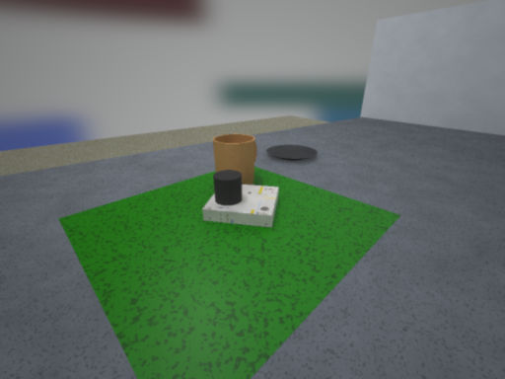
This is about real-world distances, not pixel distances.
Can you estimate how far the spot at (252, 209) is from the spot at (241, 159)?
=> 4.6 in
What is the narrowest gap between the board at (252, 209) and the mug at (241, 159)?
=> 0.5 in
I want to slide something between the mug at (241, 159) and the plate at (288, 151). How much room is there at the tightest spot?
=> 3.7 in
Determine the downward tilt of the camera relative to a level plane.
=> 25 deg
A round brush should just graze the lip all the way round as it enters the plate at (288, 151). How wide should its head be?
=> 5.1 in
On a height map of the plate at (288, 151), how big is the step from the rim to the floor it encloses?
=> 0.4 in
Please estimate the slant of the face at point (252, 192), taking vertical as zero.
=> 90 deg
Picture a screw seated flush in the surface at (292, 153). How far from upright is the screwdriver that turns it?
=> 1 deg
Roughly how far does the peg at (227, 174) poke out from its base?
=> 1.6 in
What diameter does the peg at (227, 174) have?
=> 1.6 in
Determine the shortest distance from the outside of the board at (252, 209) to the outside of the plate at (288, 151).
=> 7.4 in
